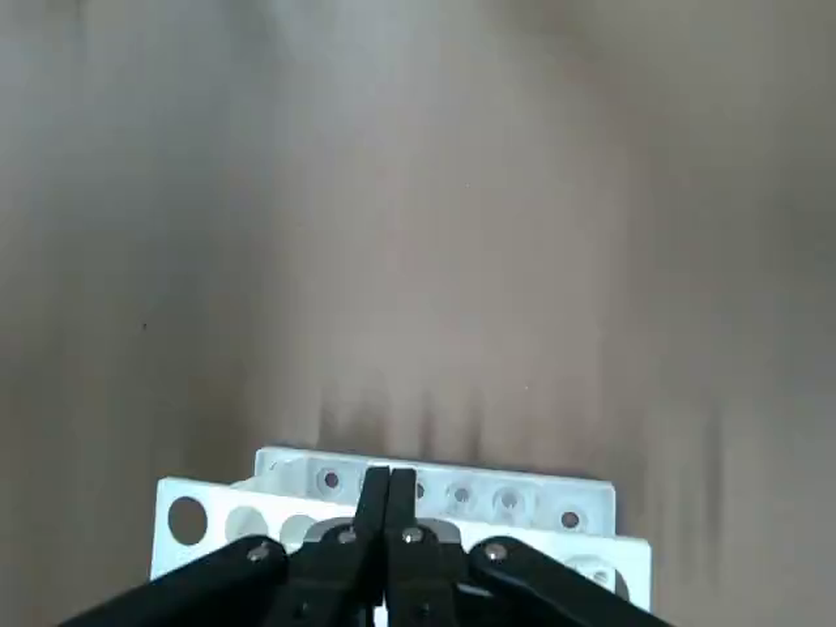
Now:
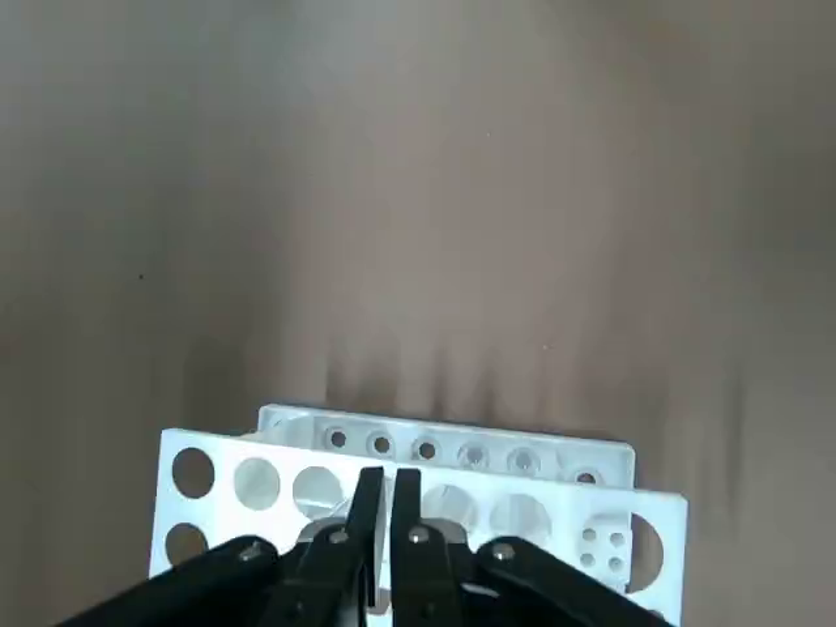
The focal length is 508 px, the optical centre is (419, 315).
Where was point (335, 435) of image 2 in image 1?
[328, 476]
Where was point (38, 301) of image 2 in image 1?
[48, 347]
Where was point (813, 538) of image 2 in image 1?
[793, 577]
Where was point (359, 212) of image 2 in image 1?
[349, 260]
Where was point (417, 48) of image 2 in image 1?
[401, 105]
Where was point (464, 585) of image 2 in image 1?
on the gripper
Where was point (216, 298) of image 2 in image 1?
[214, 343]
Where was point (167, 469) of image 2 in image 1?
[164, 517]
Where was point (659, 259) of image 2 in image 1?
[634, 303]
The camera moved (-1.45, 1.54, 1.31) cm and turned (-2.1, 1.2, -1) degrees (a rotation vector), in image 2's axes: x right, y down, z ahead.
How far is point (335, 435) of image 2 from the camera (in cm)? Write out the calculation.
Match in image 1: (328, 476)
Lens distortion: small
Corrected for the turn = (328, 476) rotated by (2.1, -1.2, 1) degrees = (315, 455)
Disparity in x = 315 − 335 = -20 px
Pixels from centre = 315 − 419 = -104 px
Depth = (focal length × move right − pixels from centre × move ahead) ÷ disparity = (508 × (-1.45) − (-104) × 1.31) ÷ (-20) = (-736.6 − (-136.24)) ÷ (-20) = -600.36 ÷ (-20) = 30.0 cm
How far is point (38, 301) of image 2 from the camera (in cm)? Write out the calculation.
Match in image 1: (48, 347)
Lens distortion: small
Corrected for the turn = (48, 347) rotated by (2.1, -1.2, 1) degrees = (32, 322)
Disparity in y = 322 − 301 = 21 px
Pixels from centre = 322 − 315 = 7 px
Depth = (focal length × move down − pixels from centre × move ahead) ÷ disparity = (508 × 1.54 − 7 × 1.31) ÷ 21 = (782.32 − 9.17) ÷ 21 = 773.15 ÷ 21 = 36.8 cm
